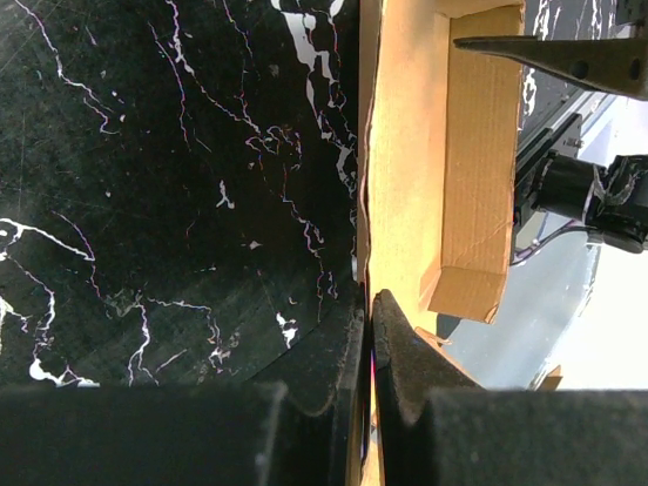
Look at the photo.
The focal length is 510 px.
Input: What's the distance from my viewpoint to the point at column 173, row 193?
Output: 222 millimeters
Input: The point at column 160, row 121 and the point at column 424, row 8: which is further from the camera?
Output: the point at column 424, row 8
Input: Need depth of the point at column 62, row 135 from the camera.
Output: 183 millimeters
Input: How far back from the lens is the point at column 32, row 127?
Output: 175 millimeters
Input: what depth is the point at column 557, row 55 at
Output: 209 millimeters
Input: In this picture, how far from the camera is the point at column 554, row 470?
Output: 29 millimeters
